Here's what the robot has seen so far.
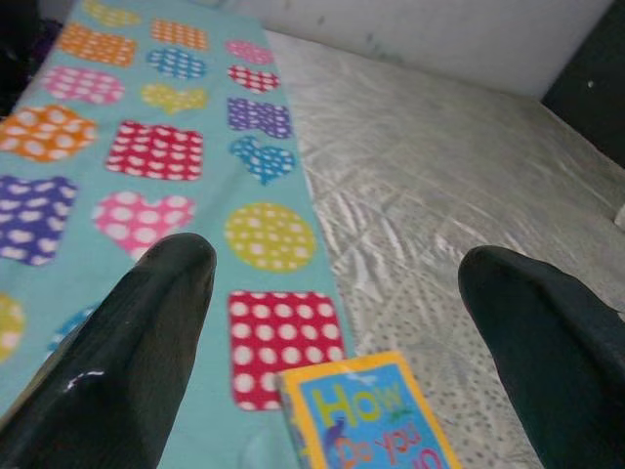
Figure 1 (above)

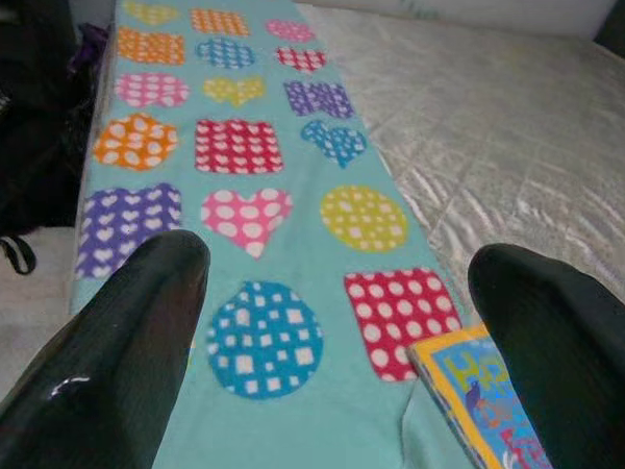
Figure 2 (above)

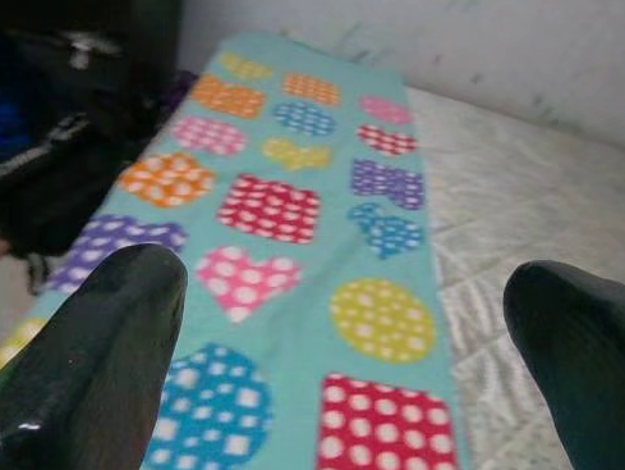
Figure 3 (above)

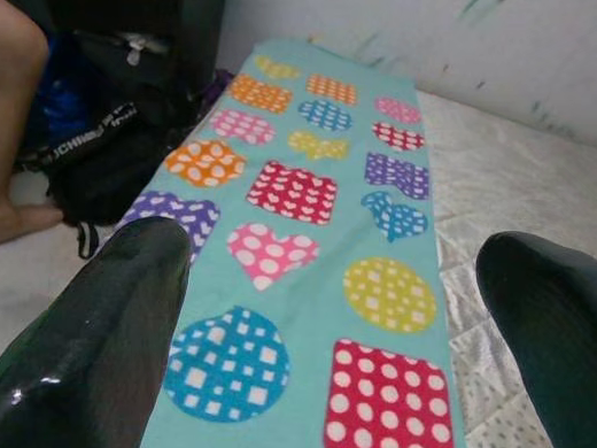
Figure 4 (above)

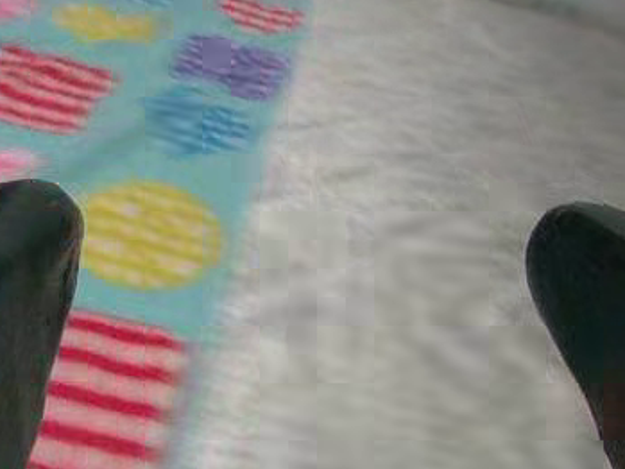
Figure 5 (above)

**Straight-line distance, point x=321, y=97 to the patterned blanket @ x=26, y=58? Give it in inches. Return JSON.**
{"estimate_in": 13.4}

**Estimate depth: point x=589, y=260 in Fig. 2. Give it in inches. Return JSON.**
{"estimate_in": 25.4}

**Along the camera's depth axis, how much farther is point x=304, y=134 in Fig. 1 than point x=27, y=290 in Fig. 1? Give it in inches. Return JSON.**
{"estimate_in": 16.8}

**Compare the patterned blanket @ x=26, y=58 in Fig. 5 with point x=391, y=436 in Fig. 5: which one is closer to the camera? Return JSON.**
{"estimate": "point x=391, y=436 in Fig. 5"}

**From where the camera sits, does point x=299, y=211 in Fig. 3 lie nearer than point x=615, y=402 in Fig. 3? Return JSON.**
{"estimate": false}

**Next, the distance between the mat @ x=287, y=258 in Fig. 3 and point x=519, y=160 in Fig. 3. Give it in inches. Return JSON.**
{"estimate_in": 28.8}

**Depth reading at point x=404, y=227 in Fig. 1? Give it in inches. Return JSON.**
{"estimate_in": 27.1}

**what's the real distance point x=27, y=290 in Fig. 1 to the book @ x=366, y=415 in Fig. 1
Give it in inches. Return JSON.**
{"estimate_in": 14.3}

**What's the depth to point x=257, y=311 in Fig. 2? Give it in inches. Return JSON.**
{"estimate_in": 18.1}

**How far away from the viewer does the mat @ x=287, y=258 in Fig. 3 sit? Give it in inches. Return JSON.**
{"estimate_in": 25.8}

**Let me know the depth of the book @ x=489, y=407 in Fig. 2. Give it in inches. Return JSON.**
{"estimate_in": 16.8}

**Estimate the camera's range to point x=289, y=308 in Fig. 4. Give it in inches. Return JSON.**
{"estimate_in": 21.8}

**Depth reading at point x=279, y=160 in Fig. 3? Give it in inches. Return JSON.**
{"estimate_in": 33.5}

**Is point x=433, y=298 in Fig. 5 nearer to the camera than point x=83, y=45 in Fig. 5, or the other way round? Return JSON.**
{"estimate": "point x=433, y=298 in Fig. 5"}

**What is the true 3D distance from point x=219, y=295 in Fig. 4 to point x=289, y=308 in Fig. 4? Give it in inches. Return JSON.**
{"estimate_in": 3.3}

